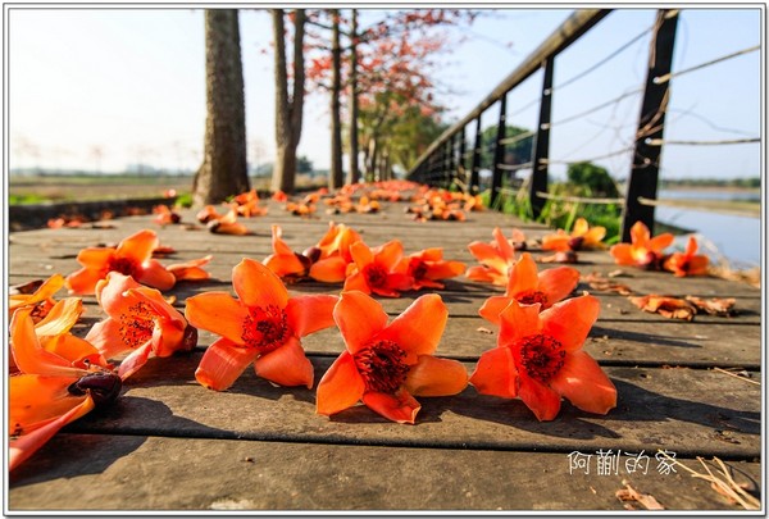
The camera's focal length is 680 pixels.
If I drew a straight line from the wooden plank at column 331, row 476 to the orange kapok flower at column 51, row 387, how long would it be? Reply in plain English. The distance is about 174 millimeters.
